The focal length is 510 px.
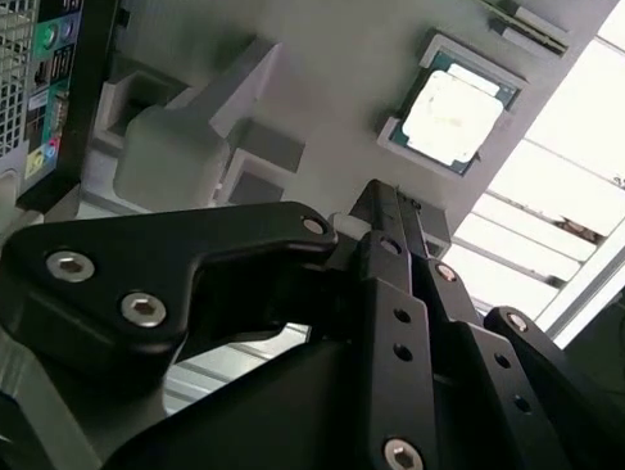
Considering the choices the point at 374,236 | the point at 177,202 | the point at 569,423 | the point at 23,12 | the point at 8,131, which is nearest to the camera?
the point at 569,423

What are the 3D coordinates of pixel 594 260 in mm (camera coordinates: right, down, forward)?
(186, 16, 321)

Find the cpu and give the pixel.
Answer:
(453,116)

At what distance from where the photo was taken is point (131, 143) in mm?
153

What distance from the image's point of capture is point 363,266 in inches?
4.49

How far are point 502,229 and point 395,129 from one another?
0.341 ft

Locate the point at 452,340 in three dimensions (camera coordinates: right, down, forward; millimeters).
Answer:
(29, 22, 103)

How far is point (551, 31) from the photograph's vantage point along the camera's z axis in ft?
0.745

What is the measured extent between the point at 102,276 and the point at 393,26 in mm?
223

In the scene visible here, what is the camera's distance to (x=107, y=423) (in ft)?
0.225

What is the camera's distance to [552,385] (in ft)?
0.331

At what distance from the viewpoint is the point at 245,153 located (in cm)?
26.1

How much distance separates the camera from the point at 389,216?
0.482 feet

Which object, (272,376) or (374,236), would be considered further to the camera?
(374,236)

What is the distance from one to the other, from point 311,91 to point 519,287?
192 millimetres

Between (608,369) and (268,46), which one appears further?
(608,369)

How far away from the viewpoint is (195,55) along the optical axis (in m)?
0.276

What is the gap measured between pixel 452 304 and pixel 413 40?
0.611ft
